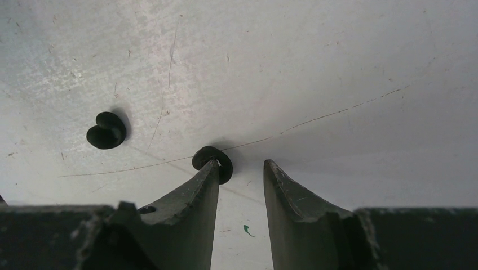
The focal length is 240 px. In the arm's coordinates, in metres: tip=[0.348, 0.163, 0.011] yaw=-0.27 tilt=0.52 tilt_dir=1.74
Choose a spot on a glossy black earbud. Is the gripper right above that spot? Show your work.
Glossy black earbud: at (106, 134)
Where the gripper would land: (242, 159)
Gap right in the picture ≈ -0.092 m
Gap up in the picture ≈ 0.013 m
Picture right, in the arm's axes = (cos(yaw), sin(yaw)) = (cos(-0.27), sin(-0.27)) = (0.964, -0.267)
Picture up, in the arm's axes = (-sin(yaw), cos(yaw)) = (0.267, 0.964)
Move = gap right × picture right + gap up × picture up = -0.092 × (0.964, -0.267) + 0.013 × (0.267, 0.964) = (-0.085, 0.037) m
Goal = tip + move = (0.348, 0.163) + (-0.085, 0.037) = (0.263, 0.200) m
Distance to move = √((-0.085)² + 0.037²) = 0.093 m
Lined up (within 0.02 m)? 0.093 ≥ 0.02, so no
